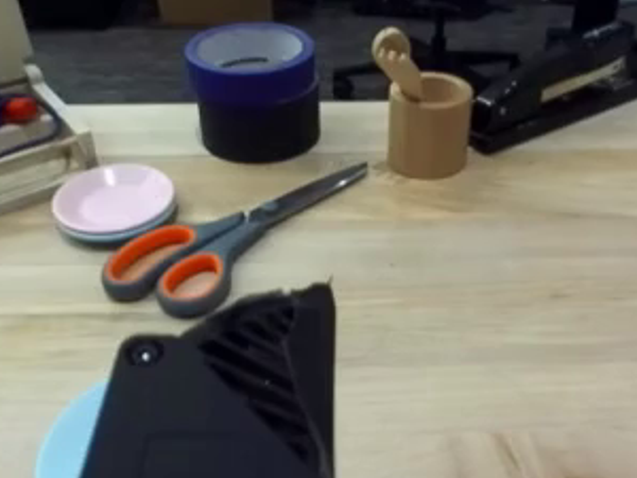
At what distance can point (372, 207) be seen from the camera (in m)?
0.530

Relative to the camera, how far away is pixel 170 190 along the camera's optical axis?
52.3cm

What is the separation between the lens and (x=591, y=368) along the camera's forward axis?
0.402 m

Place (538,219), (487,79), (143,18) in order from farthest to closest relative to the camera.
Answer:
(143,18) → (487,79) → (538,219)

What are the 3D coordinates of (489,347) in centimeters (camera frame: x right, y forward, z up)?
(9.3, 41.7, -5.9)

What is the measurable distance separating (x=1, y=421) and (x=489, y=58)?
2.406 meters

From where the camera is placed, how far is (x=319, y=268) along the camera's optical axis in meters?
0.477

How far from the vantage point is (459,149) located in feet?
1.817

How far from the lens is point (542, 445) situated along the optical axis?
14.30 inches

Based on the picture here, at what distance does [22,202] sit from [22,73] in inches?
4.89

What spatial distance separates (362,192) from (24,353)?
24.6cm

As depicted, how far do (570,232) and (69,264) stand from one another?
1.053 feet

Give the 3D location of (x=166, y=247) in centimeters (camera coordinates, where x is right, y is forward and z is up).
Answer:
(-9.6, 49.2, -0.5)

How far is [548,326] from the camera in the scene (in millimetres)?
430

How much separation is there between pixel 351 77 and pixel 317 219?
2.100 meters

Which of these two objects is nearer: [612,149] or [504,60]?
[612,149]

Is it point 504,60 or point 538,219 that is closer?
point 538,219

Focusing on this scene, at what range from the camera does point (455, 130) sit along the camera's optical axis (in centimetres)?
54.0

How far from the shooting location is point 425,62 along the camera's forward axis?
2447mm

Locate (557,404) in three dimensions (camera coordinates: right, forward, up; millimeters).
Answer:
(120, 384, -83)

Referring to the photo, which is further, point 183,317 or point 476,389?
point 183,317

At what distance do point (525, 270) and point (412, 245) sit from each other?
0.072 meters

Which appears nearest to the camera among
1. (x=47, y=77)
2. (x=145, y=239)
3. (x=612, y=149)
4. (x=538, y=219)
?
(x=145, y=239)
